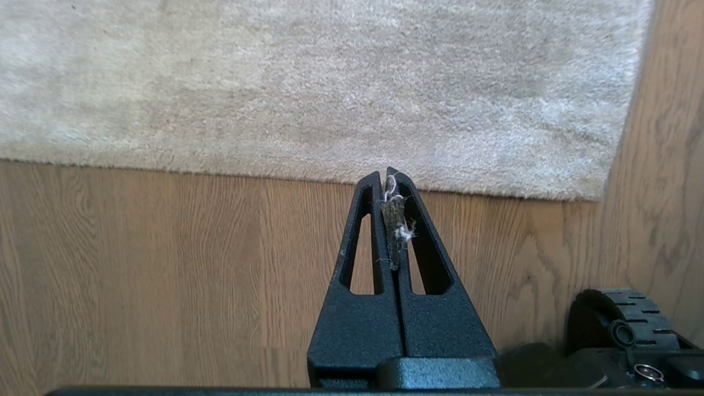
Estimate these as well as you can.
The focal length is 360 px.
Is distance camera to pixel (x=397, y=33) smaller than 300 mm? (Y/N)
N
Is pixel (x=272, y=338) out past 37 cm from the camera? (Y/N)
Y
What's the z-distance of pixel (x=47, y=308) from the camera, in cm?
59.5
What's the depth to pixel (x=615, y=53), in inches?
17.9
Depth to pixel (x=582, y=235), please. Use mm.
520
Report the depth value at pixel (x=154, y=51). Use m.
0.478
